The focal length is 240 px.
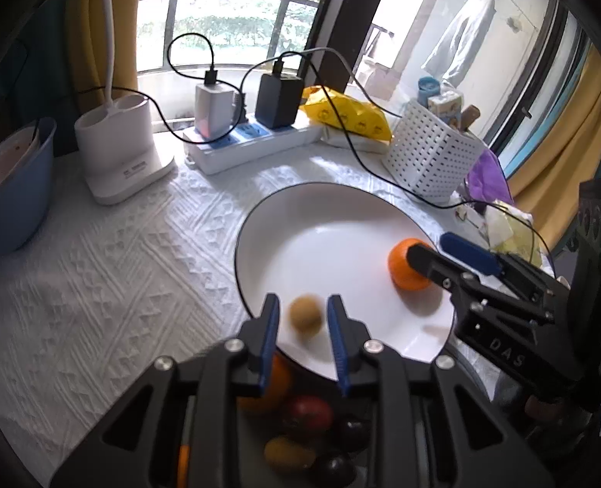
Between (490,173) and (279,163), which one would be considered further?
(490,173)

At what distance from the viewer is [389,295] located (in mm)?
180

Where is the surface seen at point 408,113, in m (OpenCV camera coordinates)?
(0.141, -0.171, 0.252)

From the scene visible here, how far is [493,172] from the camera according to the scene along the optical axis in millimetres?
323

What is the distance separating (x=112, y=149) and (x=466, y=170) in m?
0.426

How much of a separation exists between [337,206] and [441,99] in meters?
0.186

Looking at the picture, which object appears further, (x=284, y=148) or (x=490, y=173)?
(x=490, y=173)

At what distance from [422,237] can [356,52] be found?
316 millimetres

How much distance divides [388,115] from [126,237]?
14.85 inches

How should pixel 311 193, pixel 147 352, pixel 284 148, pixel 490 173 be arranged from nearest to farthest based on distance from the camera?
pixel 147 352
pixel 311 193
pixel 284 148
pixel 490 173

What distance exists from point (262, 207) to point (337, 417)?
6.13 inches

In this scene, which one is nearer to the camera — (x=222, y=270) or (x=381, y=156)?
(x=222, y=270)

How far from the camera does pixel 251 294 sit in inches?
5.31

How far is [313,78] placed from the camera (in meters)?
0.314

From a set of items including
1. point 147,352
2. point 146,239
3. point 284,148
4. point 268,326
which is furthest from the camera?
point 284,148

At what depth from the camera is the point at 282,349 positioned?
0.394 feet

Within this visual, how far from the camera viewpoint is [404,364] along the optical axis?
2.58 inches

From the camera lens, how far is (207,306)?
14.8 cm

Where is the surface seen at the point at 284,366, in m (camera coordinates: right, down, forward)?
(-0.008, 0.063, 0.110)

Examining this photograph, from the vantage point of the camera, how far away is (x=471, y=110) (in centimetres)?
20.5

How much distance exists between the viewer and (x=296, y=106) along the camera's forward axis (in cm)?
25.0

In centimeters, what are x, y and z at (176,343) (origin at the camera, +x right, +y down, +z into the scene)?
(-7.9, 6.4, 12.7)

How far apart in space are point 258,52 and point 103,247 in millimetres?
1854
